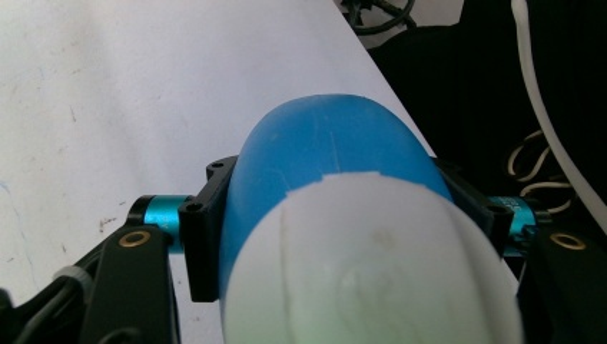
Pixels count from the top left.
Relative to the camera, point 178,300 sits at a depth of 21.8 centimetres.
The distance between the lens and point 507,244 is 9.5 centimetres.
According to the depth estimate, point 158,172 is 24.1 centimetres from the camera.
